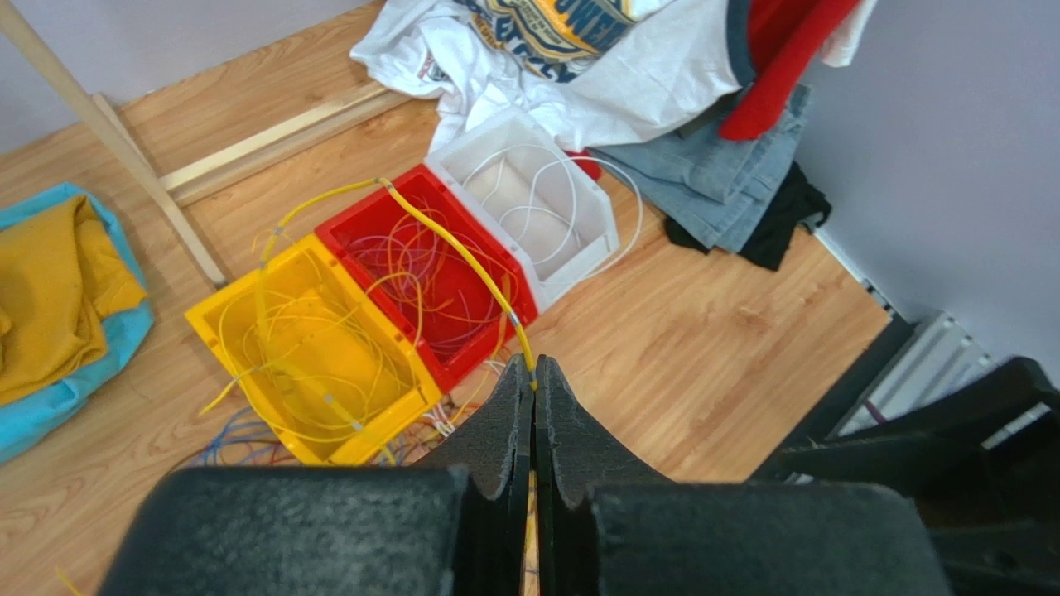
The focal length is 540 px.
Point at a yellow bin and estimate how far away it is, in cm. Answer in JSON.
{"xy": [336, 383], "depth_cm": 49.9}
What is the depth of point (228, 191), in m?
0.54
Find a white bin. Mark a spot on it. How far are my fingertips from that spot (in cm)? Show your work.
Where the fingertips would meet: at (535, 371), depth ≈ 14.9 cm
White bin: at (553, 226), depth ≈ 60.2 cm
Forward = object depth - fingertip depth = 60.2 - 14.9 = 45.3 cm
Right of the fingertips ≈ 1.9 cm
Down from the fingertips ≈ -10.5 cm
Total distance = √(forward² + right² + down²) = √(45.3² + 1.9² + (-10.5)²) = 46.5 cm
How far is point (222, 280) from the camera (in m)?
0.49
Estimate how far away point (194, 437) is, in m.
0.46
